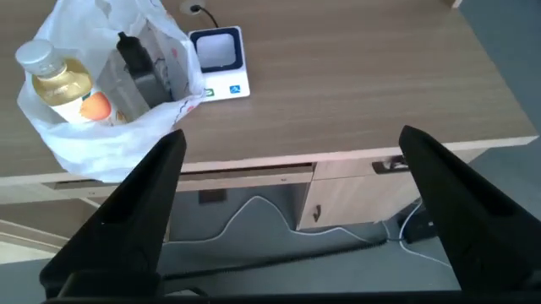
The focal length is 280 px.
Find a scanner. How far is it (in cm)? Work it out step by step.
Location: (218, 63)
Endpoints: (213, 27), (224, 98)
Size in pixels = sqrt((224 - 213)^2 + (98 - 27)^2) = 72 px
Physical size ≈ 12.5 cm
Depth = focal length * physical size / size in pixels = 280 * 12.5 / 72 = 48.6 cm
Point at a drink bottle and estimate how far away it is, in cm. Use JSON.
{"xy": [59, 79], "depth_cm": 32.6}
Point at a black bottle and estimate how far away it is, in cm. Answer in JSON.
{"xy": [139, 67], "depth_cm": 38.8}
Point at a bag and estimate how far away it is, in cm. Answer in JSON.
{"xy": [93, 136], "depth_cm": 36.9}
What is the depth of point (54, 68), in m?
0.315
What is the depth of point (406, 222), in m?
1.100
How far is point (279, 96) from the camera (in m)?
0.493
